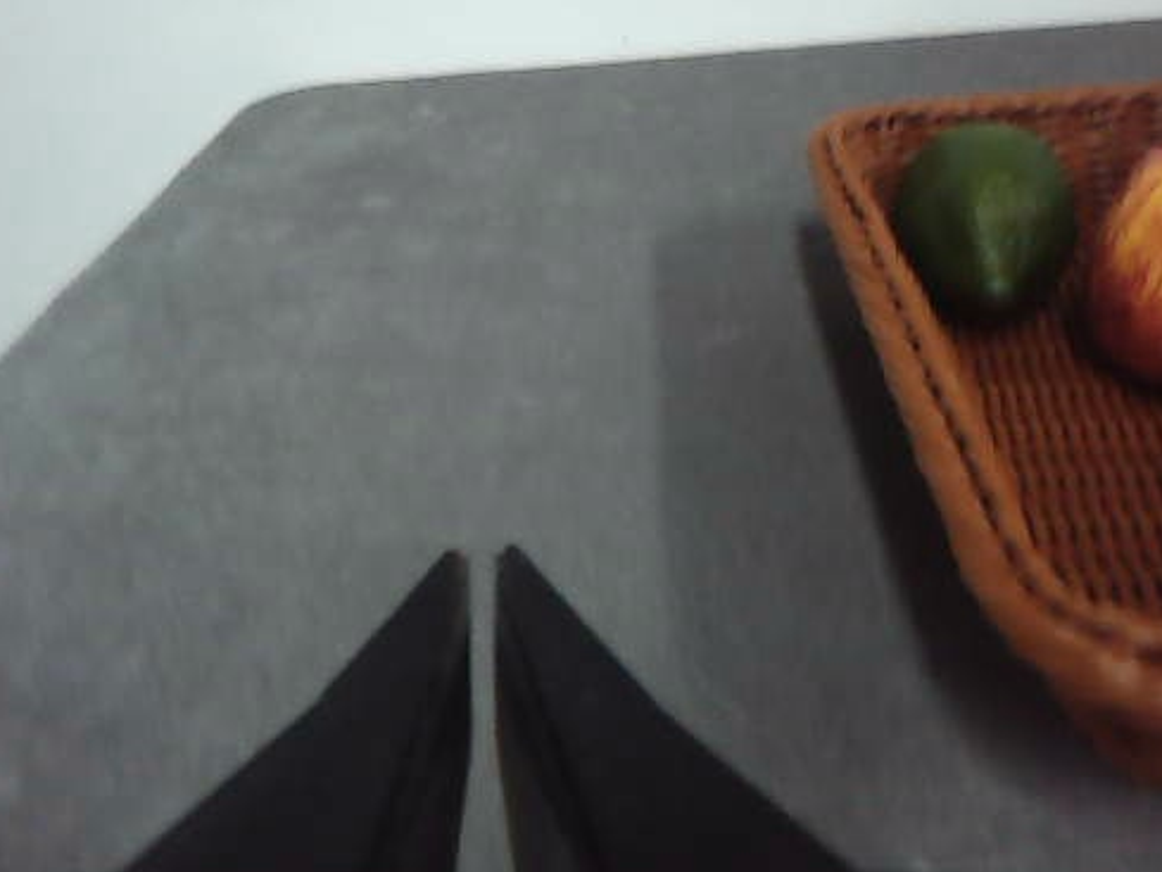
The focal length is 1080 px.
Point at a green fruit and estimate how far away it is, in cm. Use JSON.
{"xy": [984, 215], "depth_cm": 34.7}
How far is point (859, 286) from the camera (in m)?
0.312
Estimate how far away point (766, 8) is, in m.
0.690
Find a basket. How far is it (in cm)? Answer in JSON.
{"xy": [1037, 462], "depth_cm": 30.9}
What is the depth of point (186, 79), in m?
0.752
